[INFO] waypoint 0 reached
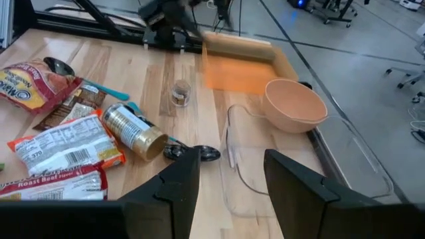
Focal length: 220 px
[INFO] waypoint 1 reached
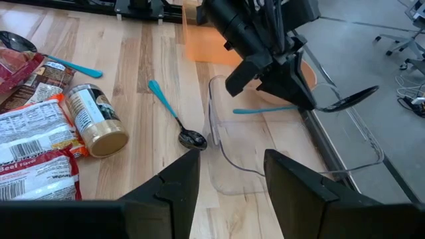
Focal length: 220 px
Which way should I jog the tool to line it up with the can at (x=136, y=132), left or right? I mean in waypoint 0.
left
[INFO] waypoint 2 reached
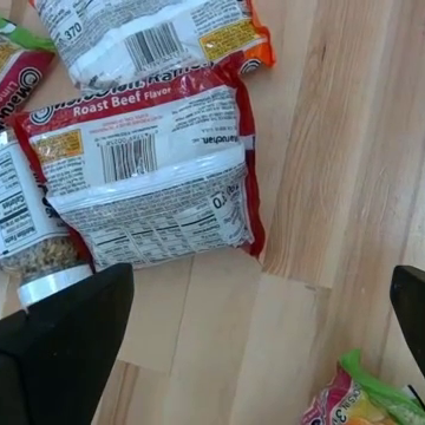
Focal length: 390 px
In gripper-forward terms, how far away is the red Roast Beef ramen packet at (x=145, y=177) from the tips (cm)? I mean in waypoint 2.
9.1
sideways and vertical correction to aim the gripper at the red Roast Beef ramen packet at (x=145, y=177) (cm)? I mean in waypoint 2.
left 5.2 / up 0.5
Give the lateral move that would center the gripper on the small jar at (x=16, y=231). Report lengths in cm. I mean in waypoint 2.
left 13.6
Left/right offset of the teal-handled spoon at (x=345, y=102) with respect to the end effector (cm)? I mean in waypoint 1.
right 15.1
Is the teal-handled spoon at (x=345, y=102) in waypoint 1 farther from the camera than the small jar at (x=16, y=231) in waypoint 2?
Yes.
